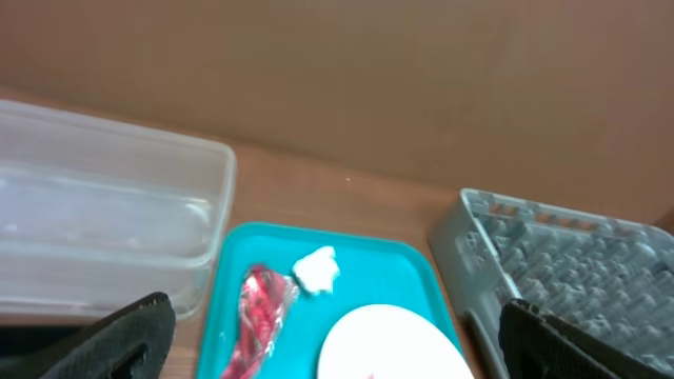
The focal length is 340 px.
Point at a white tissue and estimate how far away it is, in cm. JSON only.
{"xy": [314, 268], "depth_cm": 43.1}
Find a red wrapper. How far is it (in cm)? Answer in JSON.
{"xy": [270, 290], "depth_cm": 39.6}
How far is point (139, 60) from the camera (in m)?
0.527
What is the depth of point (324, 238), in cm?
50.1
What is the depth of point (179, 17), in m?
0.490
